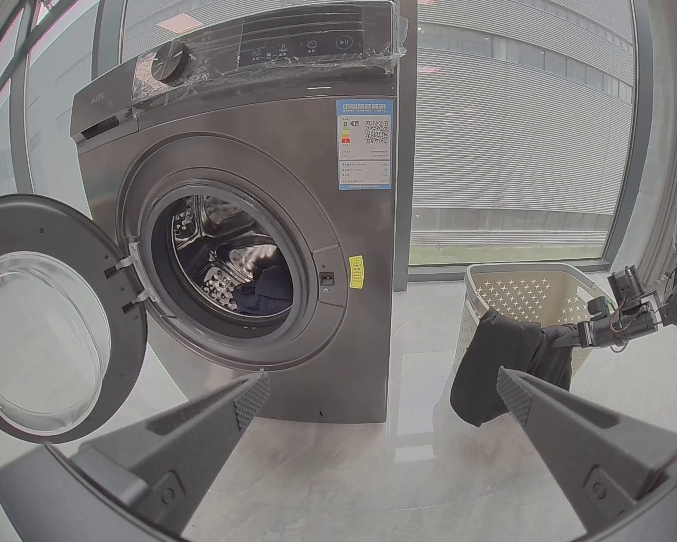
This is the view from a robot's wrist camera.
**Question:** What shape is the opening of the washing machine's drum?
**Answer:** The drum opening is round.

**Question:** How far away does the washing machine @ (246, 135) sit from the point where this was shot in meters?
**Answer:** 0.278

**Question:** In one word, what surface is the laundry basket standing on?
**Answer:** Floor

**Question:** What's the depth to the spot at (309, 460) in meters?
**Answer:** 0.527

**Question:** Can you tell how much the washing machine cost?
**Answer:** No, I can't tell its price.

